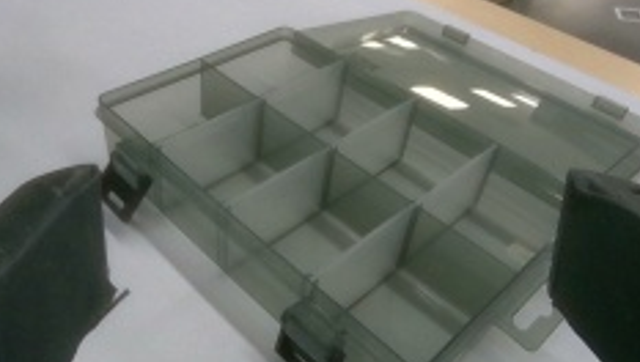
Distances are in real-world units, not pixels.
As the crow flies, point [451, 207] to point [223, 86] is 13.0 centimetres.
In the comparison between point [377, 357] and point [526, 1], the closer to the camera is point [377, 357].
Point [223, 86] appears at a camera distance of 31.0 centimetres.
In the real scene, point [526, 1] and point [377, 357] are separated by 203.5 centimetres, point to point.
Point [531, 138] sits 36.0 centimetres from the camera.
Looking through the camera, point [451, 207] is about 28.4 centimetres away.
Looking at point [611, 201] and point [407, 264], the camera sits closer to point [611, 201].
